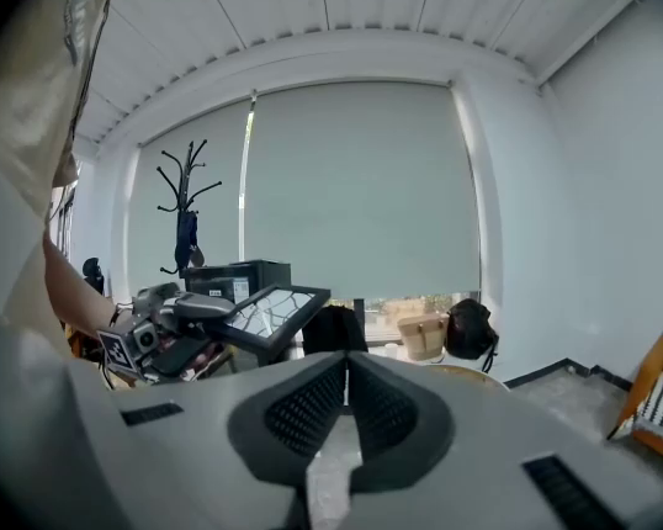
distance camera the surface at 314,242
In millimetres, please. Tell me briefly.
The surface at 314,242 is at a depth of 1223 millimeters.

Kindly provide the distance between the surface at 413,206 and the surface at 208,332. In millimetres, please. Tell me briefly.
Measured point to point, the surface at 413,206 and the surface at 208,332 are 1254 millimeters apart.

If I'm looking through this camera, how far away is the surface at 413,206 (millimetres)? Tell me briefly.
The range from the camera to the surface at 413,206 is 1134 millimeters.

